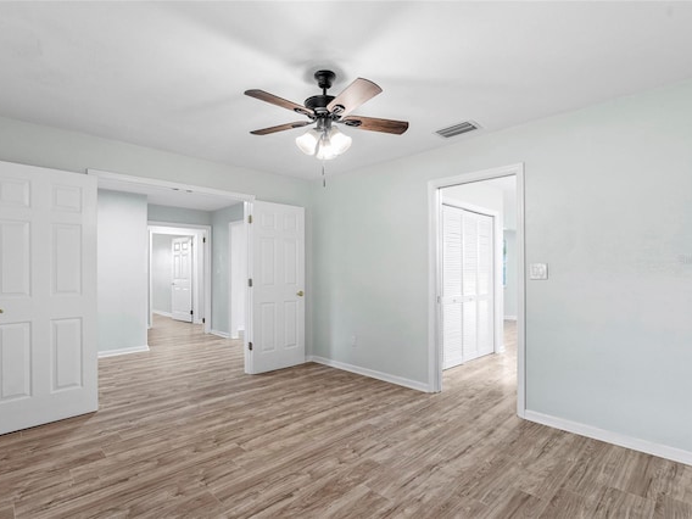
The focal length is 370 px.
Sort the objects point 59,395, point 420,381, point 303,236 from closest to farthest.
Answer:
point 59,395 → point 420,381 → point 303,236

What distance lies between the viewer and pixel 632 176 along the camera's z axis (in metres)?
2.76

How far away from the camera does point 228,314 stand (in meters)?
7.01

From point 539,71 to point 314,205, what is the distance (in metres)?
3.33

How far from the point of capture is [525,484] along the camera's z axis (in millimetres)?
2278

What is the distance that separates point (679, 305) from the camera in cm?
257

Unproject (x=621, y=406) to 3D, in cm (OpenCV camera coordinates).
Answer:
(199, 106, 278)

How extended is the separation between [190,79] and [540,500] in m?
3.30

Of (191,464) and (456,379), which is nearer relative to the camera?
(191,464)

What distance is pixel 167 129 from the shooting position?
3.27 m

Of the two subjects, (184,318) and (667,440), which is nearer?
(667,440)

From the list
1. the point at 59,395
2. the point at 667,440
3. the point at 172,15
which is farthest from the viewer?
the point at 59,395

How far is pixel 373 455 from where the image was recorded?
102 inches

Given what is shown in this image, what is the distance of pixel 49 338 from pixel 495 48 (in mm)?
3891

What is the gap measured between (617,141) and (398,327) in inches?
101

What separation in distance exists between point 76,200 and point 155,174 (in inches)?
31.6

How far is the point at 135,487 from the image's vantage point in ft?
7.10

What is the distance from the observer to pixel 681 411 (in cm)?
255

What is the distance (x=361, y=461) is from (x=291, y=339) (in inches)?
99.2

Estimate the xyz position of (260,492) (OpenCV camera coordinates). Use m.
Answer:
(-0.50, 1.35, 2.14)

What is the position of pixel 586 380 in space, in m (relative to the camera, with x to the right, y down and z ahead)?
(1.84, 0.93, 2.94)

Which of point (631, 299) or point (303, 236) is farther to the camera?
point (303, 236)

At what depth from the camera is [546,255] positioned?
10.3 feet
